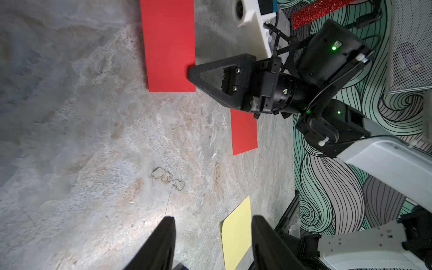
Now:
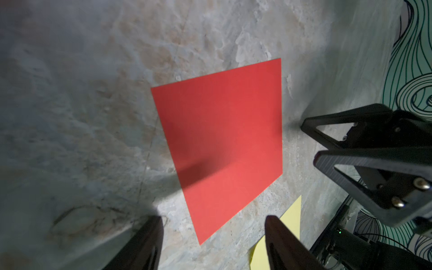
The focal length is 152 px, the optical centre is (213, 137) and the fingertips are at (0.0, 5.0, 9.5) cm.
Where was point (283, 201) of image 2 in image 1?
[238, 195]
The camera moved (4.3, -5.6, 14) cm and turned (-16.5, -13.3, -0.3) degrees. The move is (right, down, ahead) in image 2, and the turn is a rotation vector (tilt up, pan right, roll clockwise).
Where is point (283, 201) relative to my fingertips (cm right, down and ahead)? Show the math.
Same point in image 1: (238, 195)
Lens distortion: small
With the camera's turn undone = (238, 195) rotated by (16.5, 13.3, 0.3) degrees = (273, 151)
Disparity in y = 151 - 201 = -50 px
Pixels from centre = 151 - 137 = 14 px
Depth = (focal length × move down - pixels from centre × move ahead) / disparity = (152 × (-5.6) - 14 × 14) / (-50) = (-851.2 - 196) / (-50) = -1047.2 / (-50) = 20.9 cm
Right of the camera ≈ 9.7 cm
Down from the camera ≈ 8.3 cm
Offset = (right, down, depth) - fingertips = (9.7, 8.3, 20.9) - (0.0, 5.0, 9.5) = (9.7, 3.3, 11.4) cm
Would the fingertips close on that exact spot? no
